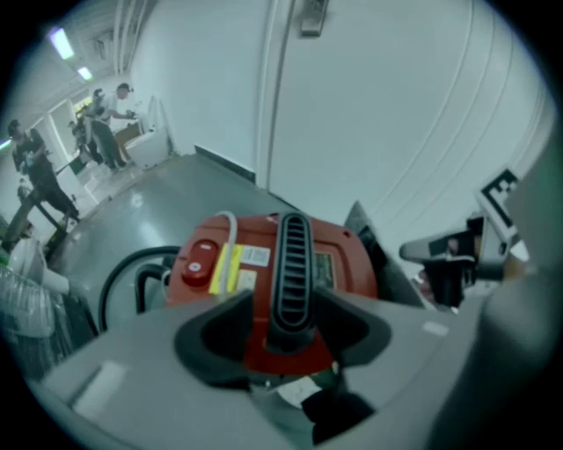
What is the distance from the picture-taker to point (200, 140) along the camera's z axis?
966 mm

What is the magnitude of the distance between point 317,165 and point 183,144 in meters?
1.702

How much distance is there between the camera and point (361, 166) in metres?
0.433

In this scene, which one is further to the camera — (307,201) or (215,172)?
(215,172)

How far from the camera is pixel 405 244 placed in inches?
5.57

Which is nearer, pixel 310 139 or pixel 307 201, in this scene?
pixel 310 139

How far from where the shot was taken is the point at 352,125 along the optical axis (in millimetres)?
360

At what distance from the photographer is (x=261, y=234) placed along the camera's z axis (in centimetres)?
16.1

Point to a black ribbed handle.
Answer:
(291,264)

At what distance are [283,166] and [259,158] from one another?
0.169 metres

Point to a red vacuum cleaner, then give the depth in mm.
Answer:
(347,264), 146 mm

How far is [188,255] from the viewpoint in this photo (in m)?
0.132

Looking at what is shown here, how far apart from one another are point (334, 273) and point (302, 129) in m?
0.560

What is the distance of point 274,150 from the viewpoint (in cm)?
61.8

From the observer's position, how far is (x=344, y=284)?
13.5 cm

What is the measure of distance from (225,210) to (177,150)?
175.3cm

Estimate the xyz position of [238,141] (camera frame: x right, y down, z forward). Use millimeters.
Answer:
(-285, -532, 721)

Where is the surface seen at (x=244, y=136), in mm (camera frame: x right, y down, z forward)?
(-230, -523, 671)

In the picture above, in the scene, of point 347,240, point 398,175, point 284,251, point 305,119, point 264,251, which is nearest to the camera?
point 284,251
